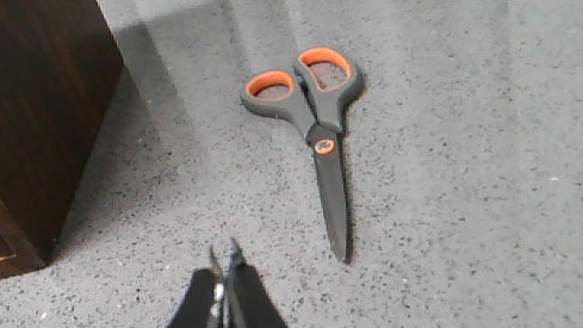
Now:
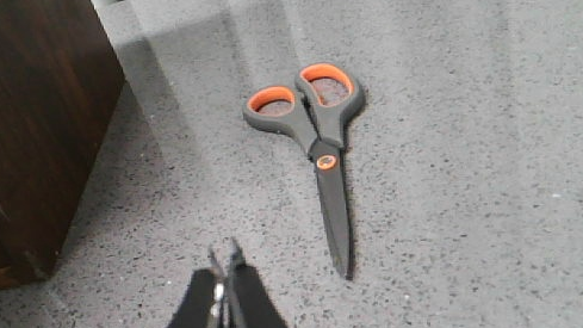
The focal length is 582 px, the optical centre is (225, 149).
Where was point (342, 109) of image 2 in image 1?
[341, 93]
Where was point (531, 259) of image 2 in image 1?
[529, 242]
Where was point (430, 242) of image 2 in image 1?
[429, 226]
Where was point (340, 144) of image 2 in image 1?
[338, 129]
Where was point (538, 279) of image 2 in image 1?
[536, 262]
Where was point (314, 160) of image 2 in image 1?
[312, 145]
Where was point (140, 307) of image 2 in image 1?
[138, 291]
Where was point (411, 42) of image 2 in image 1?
[410, 25]
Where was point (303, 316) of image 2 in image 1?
[301, 300]
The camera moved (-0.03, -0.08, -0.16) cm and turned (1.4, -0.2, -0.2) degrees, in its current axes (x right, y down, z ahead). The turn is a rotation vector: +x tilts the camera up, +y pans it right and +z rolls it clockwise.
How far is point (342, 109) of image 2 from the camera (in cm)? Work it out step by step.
In image 1: (341, 93)
Lens distortion: small
With the camera's turn undone = (341, 93) rotated by (-1.4, 0.2, 0.2) degrees = (343, 108)
Shift in x = 343 - 342 = 1 px, too small to triangulate
Depth by eye ≈ 36.2 cm
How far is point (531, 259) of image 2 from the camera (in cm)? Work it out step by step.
In image 1: (529, 242)
Lens distortion: small
With the camera's turn undone = (529, 242) rotated by (-1.4, 0.2, 0.2) degrees = (533, 258)
Shift in x = 533 - 531 = 2 px, too small to triangulate
Depth by eye ≈ 24.3 cm
